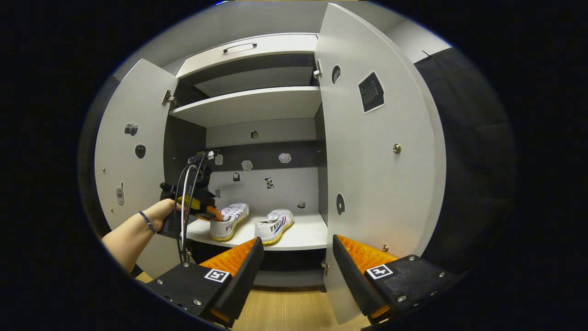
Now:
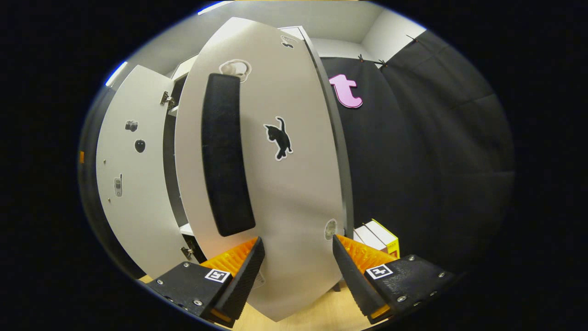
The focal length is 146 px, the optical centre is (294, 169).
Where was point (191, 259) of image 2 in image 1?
[190, 260]
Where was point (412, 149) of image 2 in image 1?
hidden
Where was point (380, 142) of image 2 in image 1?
hidden
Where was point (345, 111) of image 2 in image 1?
hidden
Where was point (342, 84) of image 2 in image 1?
hidden
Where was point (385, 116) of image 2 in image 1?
hidden
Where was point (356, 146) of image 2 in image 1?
hidden
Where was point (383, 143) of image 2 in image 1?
hidden
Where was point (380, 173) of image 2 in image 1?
hidden
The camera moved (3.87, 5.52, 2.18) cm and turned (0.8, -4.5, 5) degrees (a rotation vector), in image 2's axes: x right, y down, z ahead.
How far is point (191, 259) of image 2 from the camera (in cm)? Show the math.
In image 1: (190, 260)
Lens distortion: too large to triangulate
Estimated depth ≈ 31.0 cm
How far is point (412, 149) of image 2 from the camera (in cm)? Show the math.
In image 1: hidden, so can't triangulate
Estimated depth ≈ 64.0 cm
